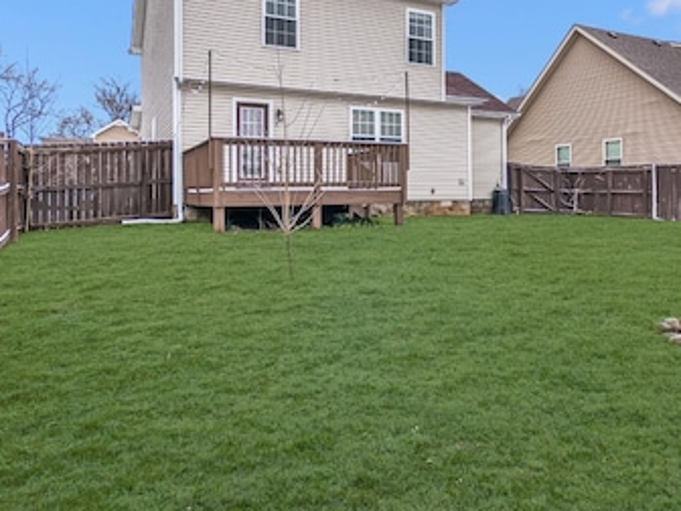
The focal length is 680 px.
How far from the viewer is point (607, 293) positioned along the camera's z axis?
236 inches

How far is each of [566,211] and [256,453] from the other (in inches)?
649

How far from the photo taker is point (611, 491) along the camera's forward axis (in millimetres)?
2595

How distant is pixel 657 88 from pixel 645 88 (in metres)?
0.56

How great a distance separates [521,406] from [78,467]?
6.65 feet

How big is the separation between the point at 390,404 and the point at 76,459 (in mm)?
1428

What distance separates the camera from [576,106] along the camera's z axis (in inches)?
878

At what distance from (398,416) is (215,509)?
1.08 metres

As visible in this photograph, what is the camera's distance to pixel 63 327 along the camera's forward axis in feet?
16.6

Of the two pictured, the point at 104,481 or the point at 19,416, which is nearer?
the point at 104,481

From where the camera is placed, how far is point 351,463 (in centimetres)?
285

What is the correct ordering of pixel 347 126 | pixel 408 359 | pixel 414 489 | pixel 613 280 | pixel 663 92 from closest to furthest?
pixel 414 489
pixel 408 359
pixel 613 280
pixel 347 126
pixel 663 92

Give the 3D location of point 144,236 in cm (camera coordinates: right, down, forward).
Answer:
(-294, -32, 1056)

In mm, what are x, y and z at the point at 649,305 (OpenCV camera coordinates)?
(2572, 408, 5503)

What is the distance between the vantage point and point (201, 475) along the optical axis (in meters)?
2.78

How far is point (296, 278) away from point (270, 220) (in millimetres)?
5263

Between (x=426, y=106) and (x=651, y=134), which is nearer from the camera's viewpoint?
(x=426, y=106)

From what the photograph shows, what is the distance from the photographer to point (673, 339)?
4472 millimetres

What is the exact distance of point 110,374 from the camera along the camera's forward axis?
4036 millimetres

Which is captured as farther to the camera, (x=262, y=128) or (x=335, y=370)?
(x=262, y=128)

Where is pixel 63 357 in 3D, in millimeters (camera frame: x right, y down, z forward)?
(-1677, 609, 4358)

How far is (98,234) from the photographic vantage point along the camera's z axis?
11.0 meters

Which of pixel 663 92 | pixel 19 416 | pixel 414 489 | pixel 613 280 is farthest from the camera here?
pixel 663 92
